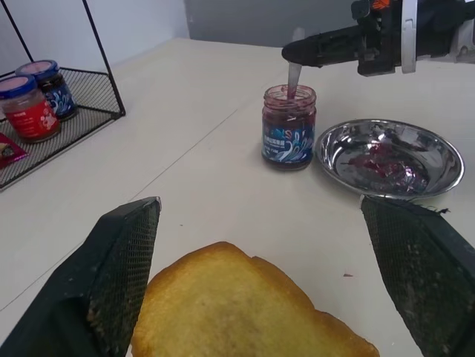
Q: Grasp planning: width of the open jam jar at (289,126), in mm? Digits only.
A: 52
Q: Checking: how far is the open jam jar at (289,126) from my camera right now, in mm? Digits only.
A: 284
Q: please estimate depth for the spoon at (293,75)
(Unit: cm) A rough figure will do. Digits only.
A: 28
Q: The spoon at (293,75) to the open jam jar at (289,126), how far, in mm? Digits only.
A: 49
